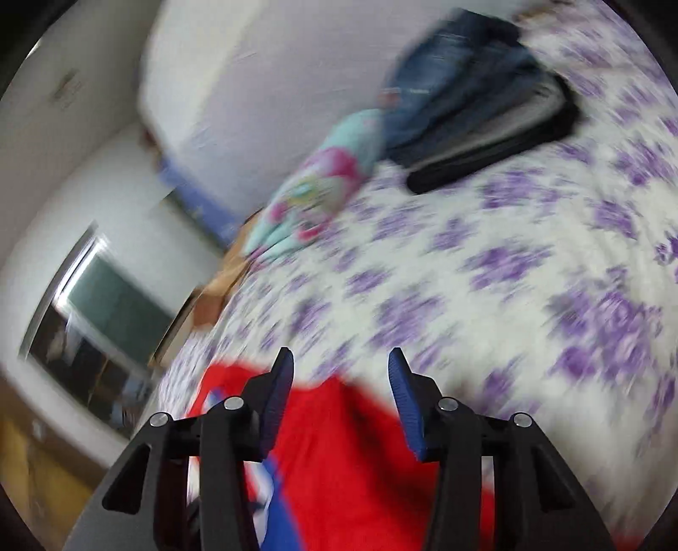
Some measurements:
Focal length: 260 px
Judging by eye, the flowery blanket at column 313, row 186 is 46.2 centimeters from the camera.
Judging by eye, the surface at column 475, row 115 is 20.5 centimeters from the camera.
Measured from the camera, the surface at column 241, row 330 is 50.2 centimeters away.
Measured from the camera, the surface at column 154, row 259 is 148.7 centimeters away.
